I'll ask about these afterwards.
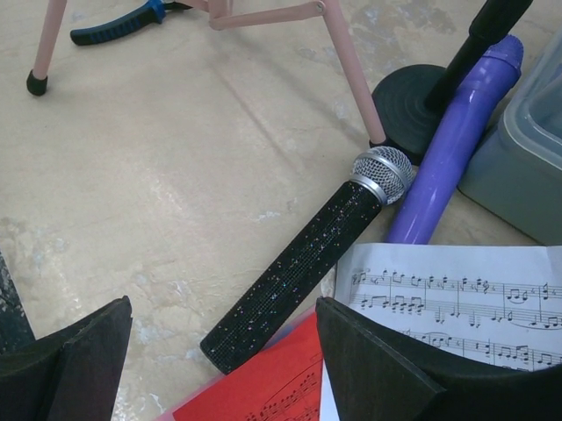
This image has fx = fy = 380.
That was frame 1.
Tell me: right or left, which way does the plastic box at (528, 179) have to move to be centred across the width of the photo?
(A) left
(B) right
(A) left

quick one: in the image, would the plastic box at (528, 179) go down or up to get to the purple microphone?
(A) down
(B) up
(B) up

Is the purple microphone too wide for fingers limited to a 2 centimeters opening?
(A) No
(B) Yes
(B) Yes

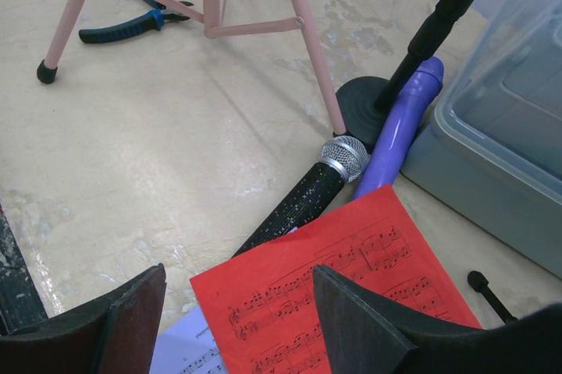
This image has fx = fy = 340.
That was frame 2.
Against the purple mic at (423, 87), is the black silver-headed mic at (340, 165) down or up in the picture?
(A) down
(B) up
(A) down

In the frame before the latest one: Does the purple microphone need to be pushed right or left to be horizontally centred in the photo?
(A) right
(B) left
(B) left

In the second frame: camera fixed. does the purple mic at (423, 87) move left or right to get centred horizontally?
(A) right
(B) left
(B) left

